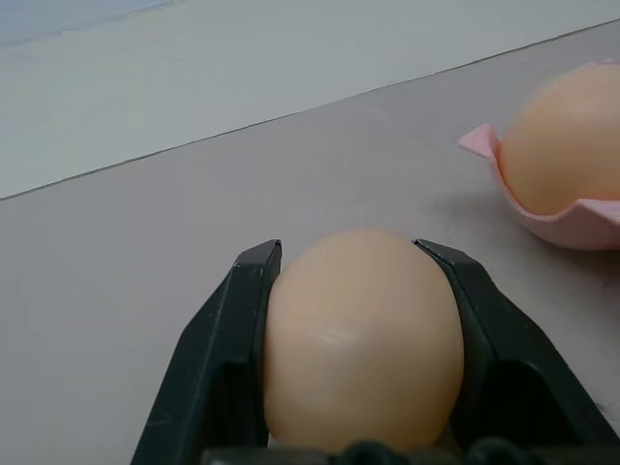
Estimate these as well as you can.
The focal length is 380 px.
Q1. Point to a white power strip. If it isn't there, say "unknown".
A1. unknown

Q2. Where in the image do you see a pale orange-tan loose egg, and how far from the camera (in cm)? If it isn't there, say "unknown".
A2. (360,339), 6 centimeters

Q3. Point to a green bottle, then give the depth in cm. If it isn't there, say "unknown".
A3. unknown

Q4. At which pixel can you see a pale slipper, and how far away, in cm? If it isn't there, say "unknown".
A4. unknown

